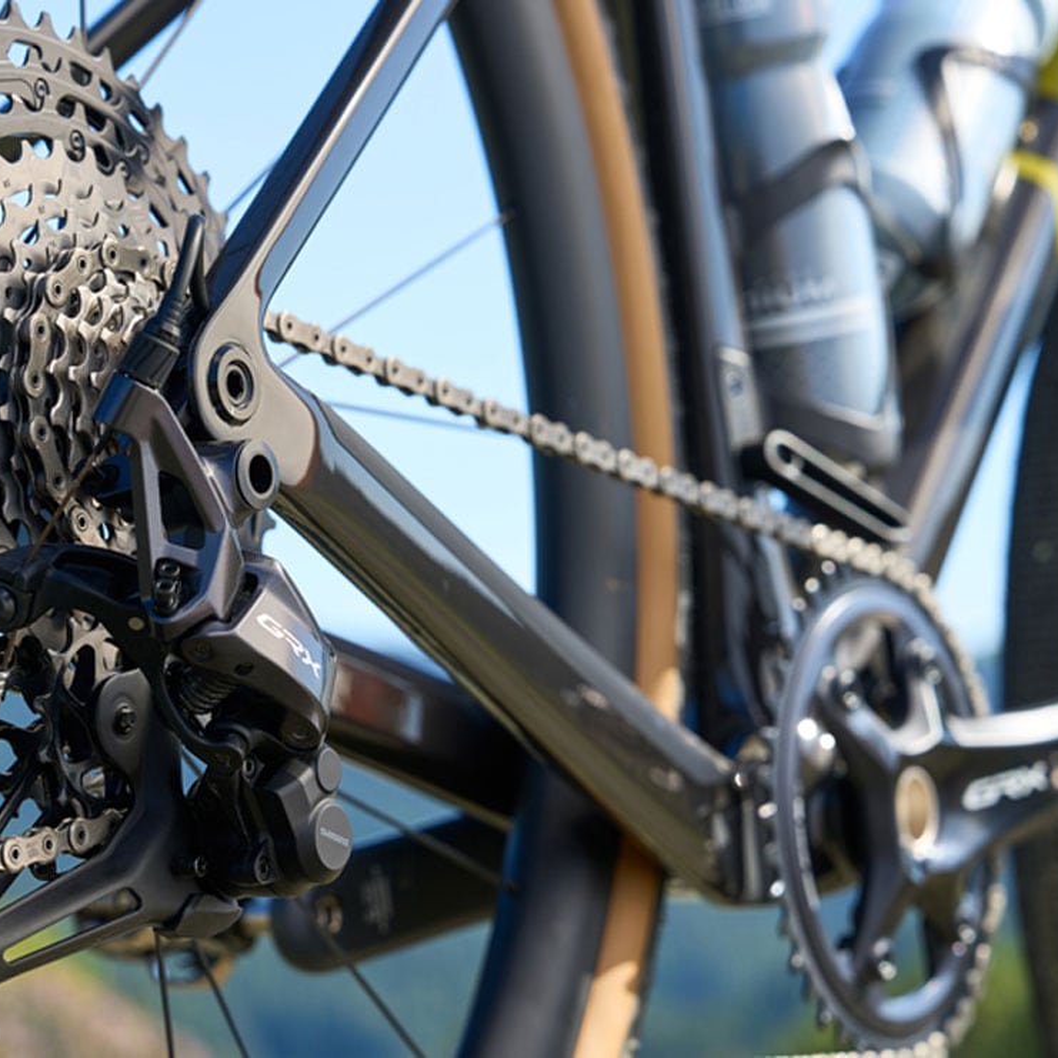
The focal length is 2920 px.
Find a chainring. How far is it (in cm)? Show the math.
Location: (871, 827)
Edge pixels: (848, 577), (897, 1050)
Size in the image = √((897 − 848)² + (1050 − 577)²) = 476 px
True size ≈ 15.6 cm
Distance from the camera = focal length × true size / size in the image = 2920 × 15.6 / 476 = 95.7 cm
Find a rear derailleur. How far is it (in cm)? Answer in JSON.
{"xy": [146, 734], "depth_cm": 73.9}
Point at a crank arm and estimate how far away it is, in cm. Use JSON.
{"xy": [997, 770], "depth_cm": 101.4}
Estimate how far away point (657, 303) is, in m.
0.97
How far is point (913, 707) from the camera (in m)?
0.99
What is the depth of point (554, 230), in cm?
96.1
